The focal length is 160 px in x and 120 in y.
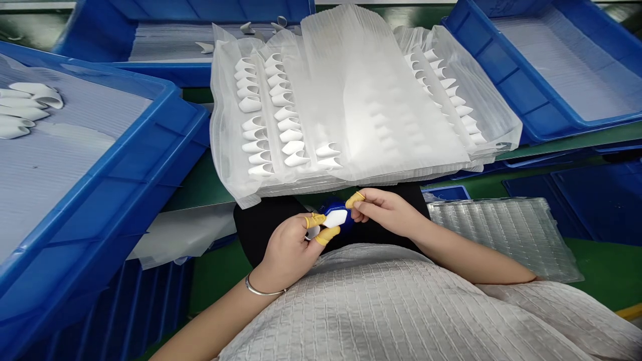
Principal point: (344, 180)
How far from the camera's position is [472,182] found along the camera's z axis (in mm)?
1315

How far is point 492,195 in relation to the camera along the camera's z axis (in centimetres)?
129.9

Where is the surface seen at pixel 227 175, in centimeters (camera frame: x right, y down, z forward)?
(-16.3, -1.0, 21.8)

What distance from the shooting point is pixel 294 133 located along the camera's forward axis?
0.867 ft

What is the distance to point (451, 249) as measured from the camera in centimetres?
21.3

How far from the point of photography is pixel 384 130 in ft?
0.891

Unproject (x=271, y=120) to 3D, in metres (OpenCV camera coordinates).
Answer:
(-0.121, -0.131, 0.259)

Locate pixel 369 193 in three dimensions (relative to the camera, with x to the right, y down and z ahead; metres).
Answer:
(0.037, 0.025, 0.231)

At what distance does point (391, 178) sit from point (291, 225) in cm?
19.7

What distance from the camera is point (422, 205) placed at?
0.509m

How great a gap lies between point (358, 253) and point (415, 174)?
0.776 ft

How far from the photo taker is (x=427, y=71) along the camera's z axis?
1.044 feet

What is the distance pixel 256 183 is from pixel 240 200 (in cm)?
8.1

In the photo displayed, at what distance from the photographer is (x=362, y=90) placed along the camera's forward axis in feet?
0.959

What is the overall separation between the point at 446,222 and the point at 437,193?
537mm

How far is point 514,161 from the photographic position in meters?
0.617
